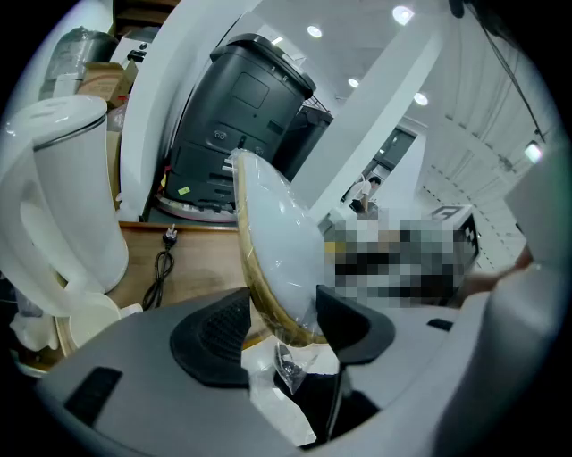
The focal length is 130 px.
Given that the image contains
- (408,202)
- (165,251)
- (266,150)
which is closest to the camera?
(165,251)

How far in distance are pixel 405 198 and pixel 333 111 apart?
414.1 cm

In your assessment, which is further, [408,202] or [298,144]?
[408,202]

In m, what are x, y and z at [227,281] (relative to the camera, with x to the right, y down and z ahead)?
(-0.126, 0.124, 0.272)

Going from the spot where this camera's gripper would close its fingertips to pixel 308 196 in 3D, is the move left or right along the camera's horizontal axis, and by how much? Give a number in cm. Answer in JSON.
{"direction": "right", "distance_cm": 12.4}

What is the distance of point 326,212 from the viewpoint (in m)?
0.82

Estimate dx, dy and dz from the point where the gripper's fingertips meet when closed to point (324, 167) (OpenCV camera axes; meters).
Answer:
(0.202, -0.361, 0.550)

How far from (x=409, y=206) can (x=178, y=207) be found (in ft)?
16.53

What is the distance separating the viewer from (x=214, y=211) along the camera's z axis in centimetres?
75.1

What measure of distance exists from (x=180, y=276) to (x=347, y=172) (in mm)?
766

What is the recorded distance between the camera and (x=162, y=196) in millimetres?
565

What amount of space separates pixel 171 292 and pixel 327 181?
71.5 centimetres

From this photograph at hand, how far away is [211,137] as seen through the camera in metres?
0.50

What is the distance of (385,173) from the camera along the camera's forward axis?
12.999ft

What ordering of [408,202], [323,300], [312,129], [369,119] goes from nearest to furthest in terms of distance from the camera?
[323,300], [369,119], [312,129], [408,202]

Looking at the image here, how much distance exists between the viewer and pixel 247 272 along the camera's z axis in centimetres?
9.7

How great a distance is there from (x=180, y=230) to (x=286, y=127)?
2.430 ft

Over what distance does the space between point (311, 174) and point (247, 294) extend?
29.03 inches

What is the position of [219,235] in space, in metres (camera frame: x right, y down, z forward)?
(-0.175, 0.025, 0.340)

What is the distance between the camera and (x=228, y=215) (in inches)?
32.08

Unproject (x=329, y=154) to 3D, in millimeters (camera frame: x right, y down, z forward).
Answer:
(233, -373, 640)

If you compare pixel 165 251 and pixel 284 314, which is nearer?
pixel 284 314

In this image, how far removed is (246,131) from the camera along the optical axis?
0.56 meters

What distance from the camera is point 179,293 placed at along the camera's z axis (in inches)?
7.80

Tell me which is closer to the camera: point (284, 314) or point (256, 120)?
point (284, 314)

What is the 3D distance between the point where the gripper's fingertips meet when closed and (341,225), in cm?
76.1

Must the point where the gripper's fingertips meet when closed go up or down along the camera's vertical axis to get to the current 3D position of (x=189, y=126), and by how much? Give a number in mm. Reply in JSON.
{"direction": "up", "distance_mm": 486}
